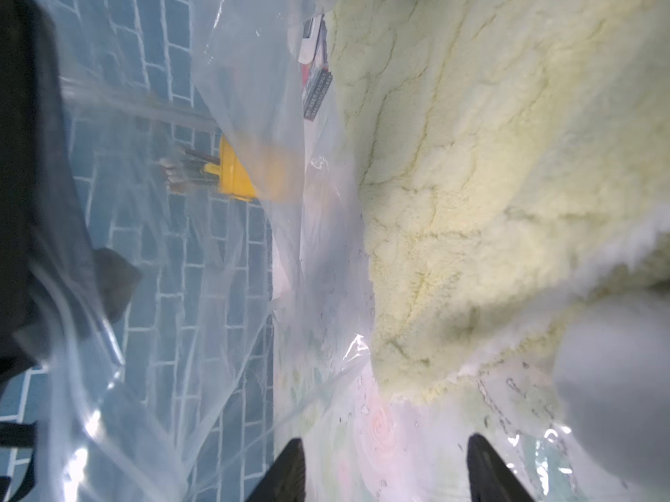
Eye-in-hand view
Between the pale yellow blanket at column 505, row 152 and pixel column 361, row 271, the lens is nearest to the pale yellow blanket at column 505, row 152.
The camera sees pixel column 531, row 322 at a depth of 124 mm.
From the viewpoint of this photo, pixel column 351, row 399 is 287 mm away.
